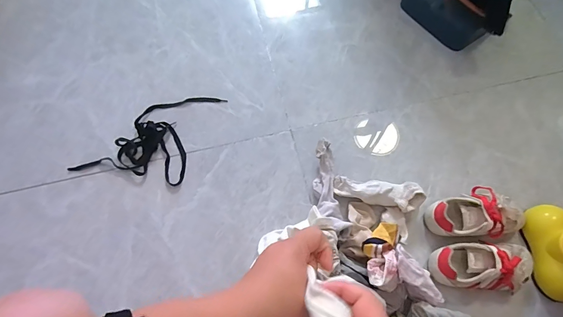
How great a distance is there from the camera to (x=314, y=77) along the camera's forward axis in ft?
2.795

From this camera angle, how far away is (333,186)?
2.277 feet

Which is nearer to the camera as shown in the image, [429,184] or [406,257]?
[406,257]

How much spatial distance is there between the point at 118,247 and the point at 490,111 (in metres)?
0.933

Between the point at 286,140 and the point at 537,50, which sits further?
the point at 537,50

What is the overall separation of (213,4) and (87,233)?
2.235 ft

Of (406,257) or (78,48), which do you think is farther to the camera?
(78,48)

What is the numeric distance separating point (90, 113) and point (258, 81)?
40.6cm

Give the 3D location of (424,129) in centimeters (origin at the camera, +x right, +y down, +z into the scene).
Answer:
(35.1, -7.2, 78.1)

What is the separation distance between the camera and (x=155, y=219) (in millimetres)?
704

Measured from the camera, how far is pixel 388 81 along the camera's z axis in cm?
84.6

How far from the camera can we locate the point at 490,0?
2.536 ft

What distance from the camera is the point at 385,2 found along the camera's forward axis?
3.132ft

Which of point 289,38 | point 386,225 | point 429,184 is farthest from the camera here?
point 289,38

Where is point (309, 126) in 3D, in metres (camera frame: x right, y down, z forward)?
(0.069, -0.078, 0.793)

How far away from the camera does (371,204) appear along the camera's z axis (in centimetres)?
70.0

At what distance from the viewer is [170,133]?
782 mm

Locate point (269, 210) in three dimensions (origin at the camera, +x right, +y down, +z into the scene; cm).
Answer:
(-2.5, 11.3, 71.2)

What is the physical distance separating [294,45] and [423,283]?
0.665 m

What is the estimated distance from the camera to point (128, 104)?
0.829 m

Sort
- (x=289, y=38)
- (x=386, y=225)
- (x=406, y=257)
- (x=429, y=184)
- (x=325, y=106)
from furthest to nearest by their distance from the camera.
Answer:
(x=289, y=38) → (x=325, y=106) → (x=429, y=184) → (x=386, y=225) → (x=406, y=257)

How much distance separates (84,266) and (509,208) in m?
0.871

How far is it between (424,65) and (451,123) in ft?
0.609
